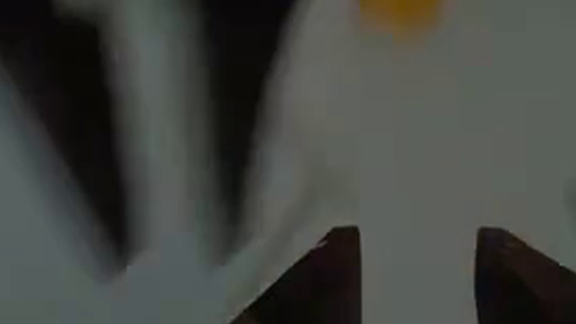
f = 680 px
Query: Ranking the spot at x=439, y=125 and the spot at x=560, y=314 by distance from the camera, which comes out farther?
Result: The spot at x=439, y=125
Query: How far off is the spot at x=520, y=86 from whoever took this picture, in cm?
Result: About 43 cm
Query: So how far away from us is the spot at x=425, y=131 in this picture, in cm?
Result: About 41 cm
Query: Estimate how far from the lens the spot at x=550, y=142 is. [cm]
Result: About 41 cm
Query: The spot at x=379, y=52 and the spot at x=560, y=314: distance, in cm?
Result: About 38 cm
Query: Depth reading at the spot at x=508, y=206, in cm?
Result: About 38 cm
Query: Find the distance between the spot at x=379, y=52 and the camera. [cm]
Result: About 44 cm
